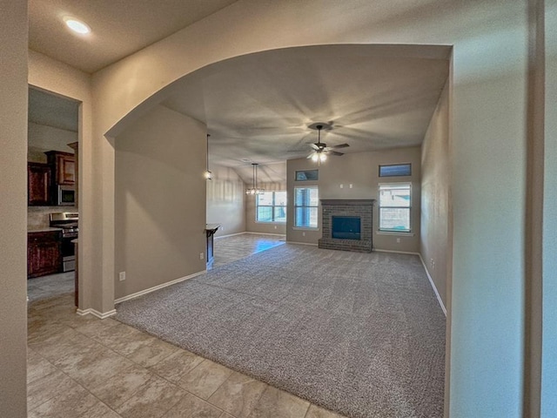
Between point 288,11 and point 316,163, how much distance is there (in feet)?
20.9

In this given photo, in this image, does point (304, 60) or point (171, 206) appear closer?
point (304, 60)

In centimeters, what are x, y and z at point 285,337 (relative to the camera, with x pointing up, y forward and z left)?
(-135, 247, -8)

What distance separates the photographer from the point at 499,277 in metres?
1.27

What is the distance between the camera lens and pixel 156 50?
2.40 metres

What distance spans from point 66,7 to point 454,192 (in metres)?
3.27

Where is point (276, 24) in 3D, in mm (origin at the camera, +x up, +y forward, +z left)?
(1368, 1741, 16)

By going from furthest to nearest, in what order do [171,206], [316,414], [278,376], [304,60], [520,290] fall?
[171,206] > [304,60] > [278,376] > [316,414] > [520,290]

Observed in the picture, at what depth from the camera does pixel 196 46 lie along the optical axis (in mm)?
2107

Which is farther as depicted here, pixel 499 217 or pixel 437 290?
pixel 437 290

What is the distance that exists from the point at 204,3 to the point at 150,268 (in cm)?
346

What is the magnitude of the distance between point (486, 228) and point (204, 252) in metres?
4.44

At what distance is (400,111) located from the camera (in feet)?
13.1

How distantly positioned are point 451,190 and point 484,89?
0.57 meters

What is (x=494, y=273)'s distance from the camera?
4.18ft

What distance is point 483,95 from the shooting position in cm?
129

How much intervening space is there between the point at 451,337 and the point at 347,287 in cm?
272

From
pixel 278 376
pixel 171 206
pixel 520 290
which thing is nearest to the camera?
pixel 520 290

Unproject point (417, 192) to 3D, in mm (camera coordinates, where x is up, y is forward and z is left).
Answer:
(479, 6613, -3919)

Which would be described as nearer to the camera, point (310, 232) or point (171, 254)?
point (171, 254)

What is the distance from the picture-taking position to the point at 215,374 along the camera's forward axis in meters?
1.97

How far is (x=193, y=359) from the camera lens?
2.15 m

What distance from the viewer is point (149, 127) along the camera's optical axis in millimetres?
3586
